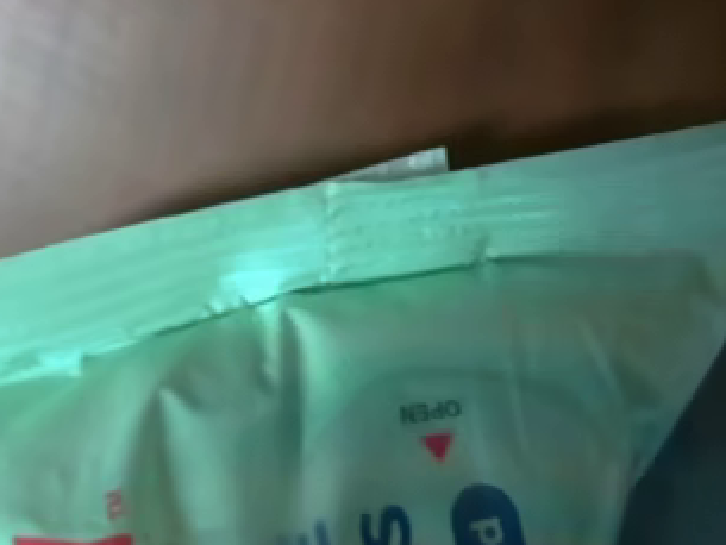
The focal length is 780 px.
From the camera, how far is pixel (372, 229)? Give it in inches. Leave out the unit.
3.0

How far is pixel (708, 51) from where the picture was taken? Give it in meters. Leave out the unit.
0.087

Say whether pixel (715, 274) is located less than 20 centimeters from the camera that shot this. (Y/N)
Y

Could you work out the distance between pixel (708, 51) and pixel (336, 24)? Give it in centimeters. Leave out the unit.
4.1

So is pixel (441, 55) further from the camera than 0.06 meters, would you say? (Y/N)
Y

